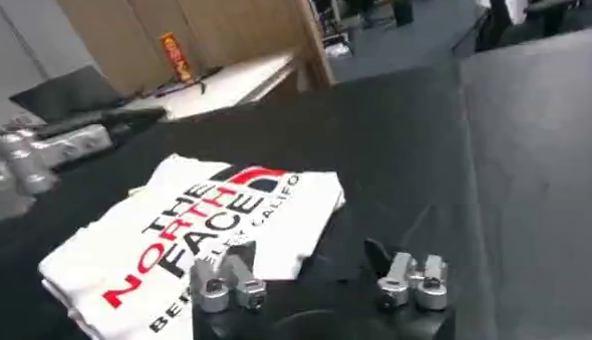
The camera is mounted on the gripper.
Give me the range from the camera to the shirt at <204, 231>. It's roughly 303 millimeters from the lens.
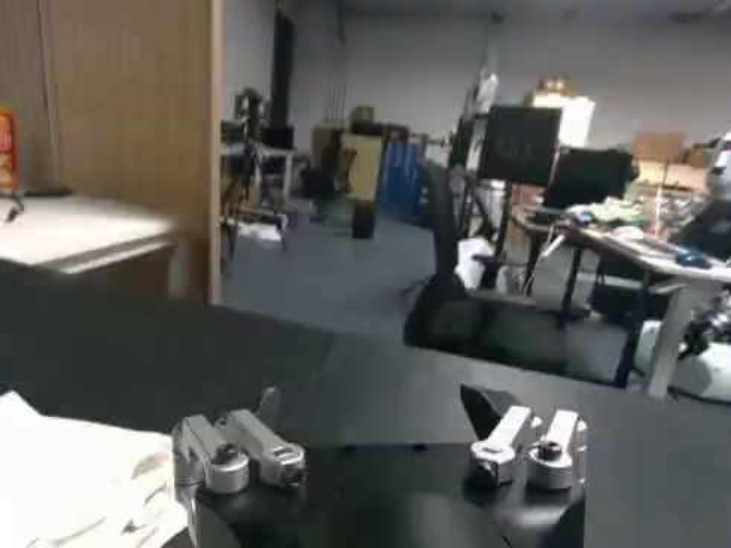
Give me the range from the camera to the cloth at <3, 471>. It's roughly 272 millimeters from the lens.
